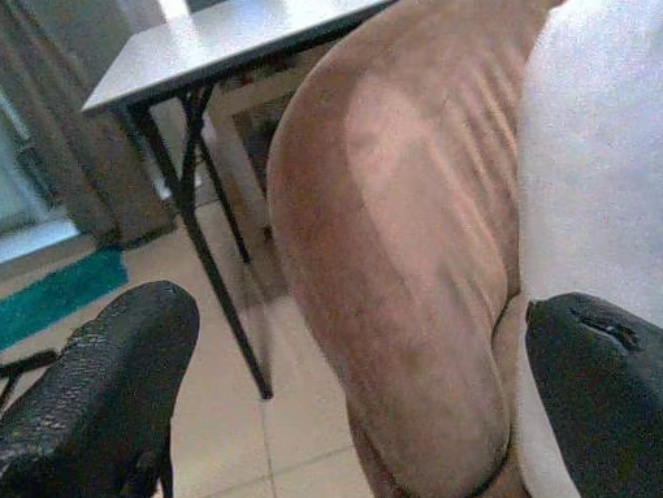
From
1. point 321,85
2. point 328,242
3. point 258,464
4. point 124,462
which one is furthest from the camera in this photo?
point 258,464

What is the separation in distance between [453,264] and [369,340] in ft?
0.53

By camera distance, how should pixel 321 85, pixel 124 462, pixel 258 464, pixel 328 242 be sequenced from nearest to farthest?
1. pixel 124 462
2. pixel 328 242
3. pixel 321 85
4. pixel 258 464

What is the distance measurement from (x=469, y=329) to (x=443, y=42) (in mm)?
341

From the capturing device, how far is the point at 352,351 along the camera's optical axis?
414mm

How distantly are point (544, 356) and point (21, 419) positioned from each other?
0.08 m

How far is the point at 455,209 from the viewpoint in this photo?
58.0 cm

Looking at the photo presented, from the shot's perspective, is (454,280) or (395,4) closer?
(454,280)

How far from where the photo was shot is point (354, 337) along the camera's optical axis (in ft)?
1.36

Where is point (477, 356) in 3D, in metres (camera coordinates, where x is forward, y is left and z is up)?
(0.481, -0.134, -0.099)

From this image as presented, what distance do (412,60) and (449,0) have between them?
111 millimetres

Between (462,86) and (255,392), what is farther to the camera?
(255,392)

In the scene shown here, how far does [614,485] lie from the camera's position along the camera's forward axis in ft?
0.24

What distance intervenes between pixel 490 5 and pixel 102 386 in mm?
696

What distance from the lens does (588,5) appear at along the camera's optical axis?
0.29 meters

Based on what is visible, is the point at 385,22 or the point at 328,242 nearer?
the point at 328,242

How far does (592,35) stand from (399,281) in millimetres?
220

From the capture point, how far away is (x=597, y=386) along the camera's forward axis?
78 mm

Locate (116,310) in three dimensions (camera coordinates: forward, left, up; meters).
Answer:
(0.083, 0.034, -0.010)

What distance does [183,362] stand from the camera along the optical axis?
3.73 inches

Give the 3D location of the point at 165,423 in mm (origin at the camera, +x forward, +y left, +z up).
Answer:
(85, 27, -29)

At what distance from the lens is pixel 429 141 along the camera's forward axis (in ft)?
1.90

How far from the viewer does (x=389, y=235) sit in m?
0.46
